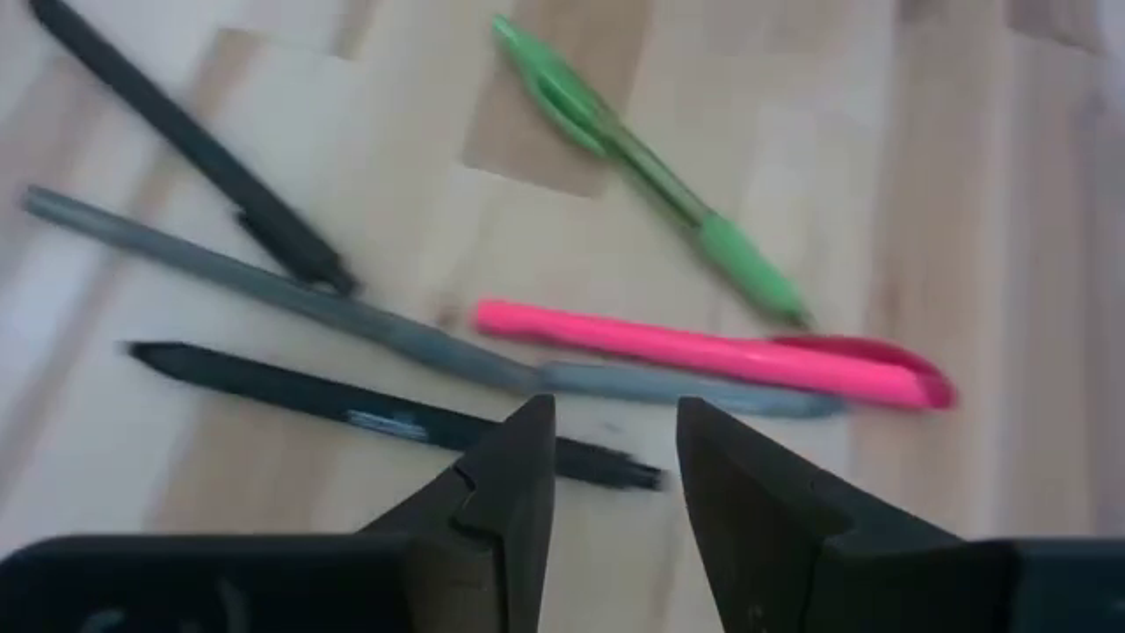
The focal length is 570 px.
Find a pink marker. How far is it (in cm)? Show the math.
Position in the image: (705, 352)
Edges: (479, 303), (954, 386)
Size in pixels = √((954 − 479)² + (386 − 303)²) = 482 px
Physical size ≈ 13.7 cm
Depth = focal length × physical size / size in pixels = 570 × 13.7 / 482 = 16.2 cm
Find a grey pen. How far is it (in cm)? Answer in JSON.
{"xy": [317, 301], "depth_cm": 15.5}
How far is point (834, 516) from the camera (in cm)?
6.3
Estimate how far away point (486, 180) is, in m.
0.176
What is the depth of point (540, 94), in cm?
18.1
